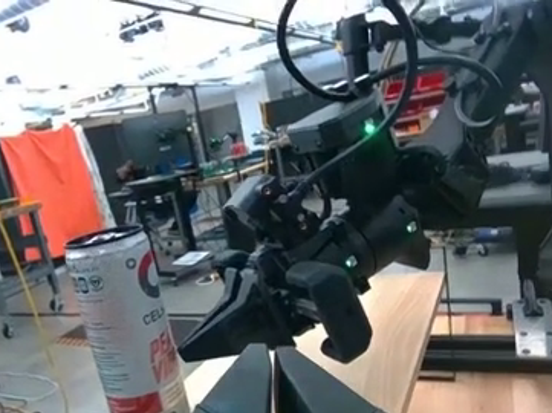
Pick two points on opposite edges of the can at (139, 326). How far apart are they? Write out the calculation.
Actual span ≈ 5.6 cm
Edges: (89, 339), (169, 319)
Span in the image = √((169 − 89)² + (339 − 319)²) = 82 px
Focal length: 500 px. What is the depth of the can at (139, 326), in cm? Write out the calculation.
Depth = focal length × actual span / span in the image = 500 × 5.6 / 82 = 34.1 cm
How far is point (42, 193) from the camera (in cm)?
528.1
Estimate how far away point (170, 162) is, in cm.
450.8
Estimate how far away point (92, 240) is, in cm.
33.3
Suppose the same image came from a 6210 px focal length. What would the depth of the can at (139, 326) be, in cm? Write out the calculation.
Depth = focal length × actual span / span in the image = 6210 × 5.6 / 82 = 424.1 cm
